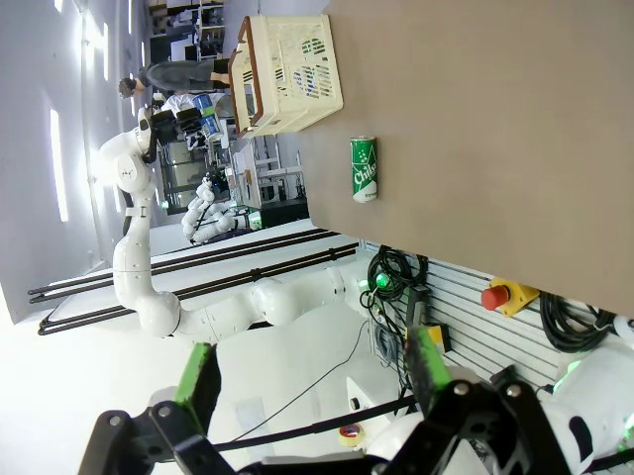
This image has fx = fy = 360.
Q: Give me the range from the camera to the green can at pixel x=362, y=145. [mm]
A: Roughly 694 mm from the viewpoint.
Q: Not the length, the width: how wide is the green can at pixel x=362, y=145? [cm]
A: Close to 4.9 cm.
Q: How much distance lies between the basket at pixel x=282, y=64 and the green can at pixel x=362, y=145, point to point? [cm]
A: About 26.9 cm.
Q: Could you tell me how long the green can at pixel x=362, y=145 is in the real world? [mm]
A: Best guess, 135 mm.
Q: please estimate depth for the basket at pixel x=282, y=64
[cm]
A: Around 73.2 cm.
